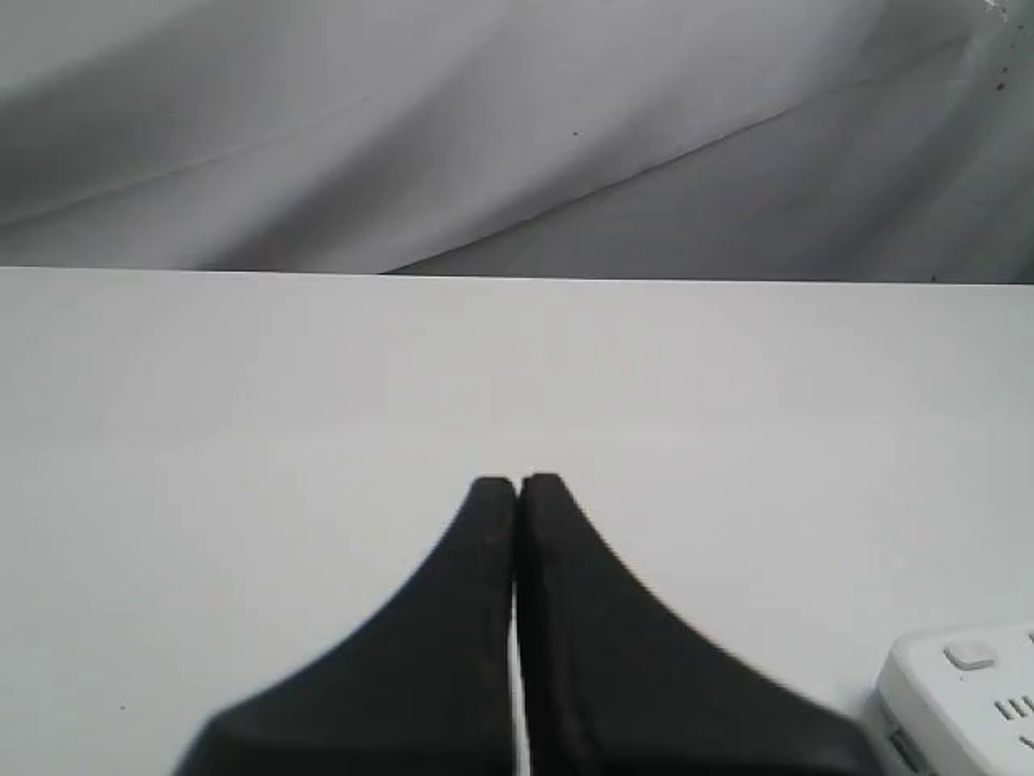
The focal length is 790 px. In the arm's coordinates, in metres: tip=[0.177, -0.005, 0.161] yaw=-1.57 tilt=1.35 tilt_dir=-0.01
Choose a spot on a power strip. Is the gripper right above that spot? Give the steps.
Power strip: pixel (968, 700)
Where the gripper would land: below the picture
Offset right in the picture ≈ 0.172 m
Offset up in the picture ≈ 0.091 m
Picture right, in the arm's axes = (cos(yaw), sin(yaw)) = (cos(-1.57), sin(-1.57)) = (0.001, -1.000)
Picture up, in the arm's axes = (-sin(yaw), cos(yaw)) = (1.000, 0.001)
Move = offset right · picture right + offset up · picture up = 0.172 · (0.001, -1.000) + 0.091 · (1.000, 0.001) = (0.091, -0.172) m
Target = tip + move = (0.177, -0.005) + (0.091, -0.172) = (0.268, -0.177) m
Length of the move = √(0.091² + (-0.172)²) = 0.195 m
Lined up (within 0.02 m)? 0.195 ≥ 0.02, so no
